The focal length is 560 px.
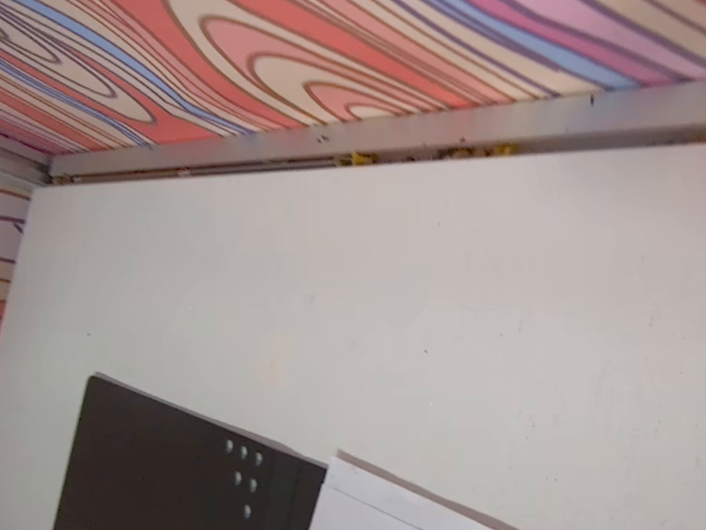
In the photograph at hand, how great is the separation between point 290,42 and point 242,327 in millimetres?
168

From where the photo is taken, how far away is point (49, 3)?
39.9cm

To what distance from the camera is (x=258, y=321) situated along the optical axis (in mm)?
389

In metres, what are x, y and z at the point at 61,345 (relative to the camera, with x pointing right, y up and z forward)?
(-0.252, -0.074, 0.570)

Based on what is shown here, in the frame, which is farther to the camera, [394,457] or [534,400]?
[394,457]

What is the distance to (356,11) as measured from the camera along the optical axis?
0.30 metres

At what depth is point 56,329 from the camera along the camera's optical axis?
58.3 centimetres

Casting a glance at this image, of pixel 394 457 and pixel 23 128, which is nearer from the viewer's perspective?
pixel 394 457

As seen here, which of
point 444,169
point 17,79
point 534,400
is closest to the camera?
point 534,400

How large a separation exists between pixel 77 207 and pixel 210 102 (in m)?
0.23

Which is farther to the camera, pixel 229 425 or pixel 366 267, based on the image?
pixel 229 425

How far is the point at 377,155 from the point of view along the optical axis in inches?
14.90

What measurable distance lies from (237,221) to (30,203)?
1.157 ft

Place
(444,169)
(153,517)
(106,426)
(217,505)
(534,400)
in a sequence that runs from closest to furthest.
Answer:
(534,400) → (444,169) → (217,505) → (153,517) → (106,426)

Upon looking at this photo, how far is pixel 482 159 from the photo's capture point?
0.980ft

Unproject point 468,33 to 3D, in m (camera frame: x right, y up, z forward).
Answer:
(0.058, 0.102, 0.280)

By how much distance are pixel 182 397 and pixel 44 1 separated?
9.33 inches

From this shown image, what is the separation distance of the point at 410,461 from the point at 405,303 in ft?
0.26

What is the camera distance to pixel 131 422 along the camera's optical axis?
1.505ft

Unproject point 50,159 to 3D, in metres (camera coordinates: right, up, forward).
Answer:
(-0.315, 0.098, 0.723)

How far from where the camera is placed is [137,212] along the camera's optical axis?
1.751ft

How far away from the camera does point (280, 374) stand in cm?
36.1

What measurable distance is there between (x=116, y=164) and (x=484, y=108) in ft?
1.36
